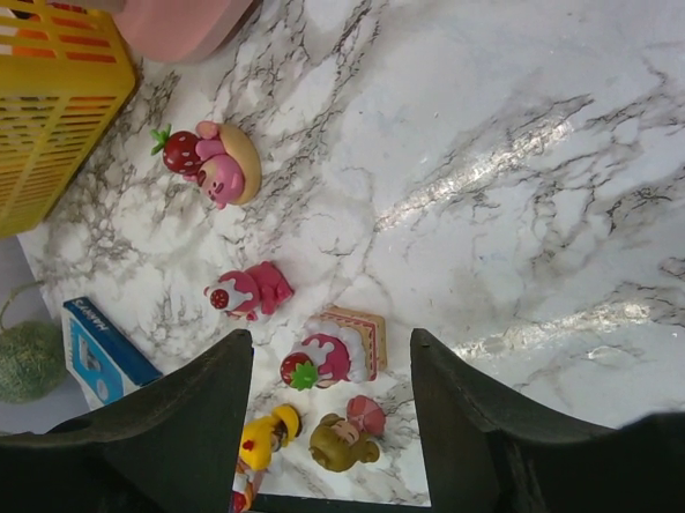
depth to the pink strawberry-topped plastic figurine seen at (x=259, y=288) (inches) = 13.1
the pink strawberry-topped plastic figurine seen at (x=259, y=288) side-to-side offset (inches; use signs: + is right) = -2.3
